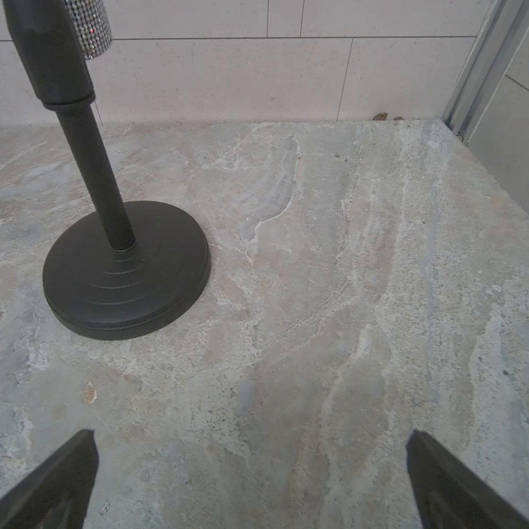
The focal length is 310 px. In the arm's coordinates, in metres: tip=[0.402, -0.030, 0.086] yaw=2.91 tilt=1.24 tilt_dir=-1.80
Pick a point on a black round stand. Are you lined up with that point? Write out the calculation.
Black round stand: pixel (125, 270)
Going straight down, the gripper lands at: (251, 499)
Error right in the image ≈ -0.088 m
Error up in the image ≈ 0.119 m
Image right, in the arm's axes = (cos(yaw), sin(yaw)) = (cos(2.91), sin(2.91)) = (-0.973, 0.230)
Image up, in the arm's axes = (-sin(yaw), cos(yaw)) = (-0.230, -0.973)
Move = error right × image right + error up × image up = -0.088 × (-0.973, 0.230) + 0.119 × (-0.230, -0.973) = (0.058, -0.136) m
New position = tip + move = (0.402, -0.030) + (0.058, -0.136) = (0.460, -0.166) m
Length of the move = √(0.058² + (-0.136)²) = 0.148 m
Lined up (within 0.02 m)? 0.148 ≥ 0.02, so no
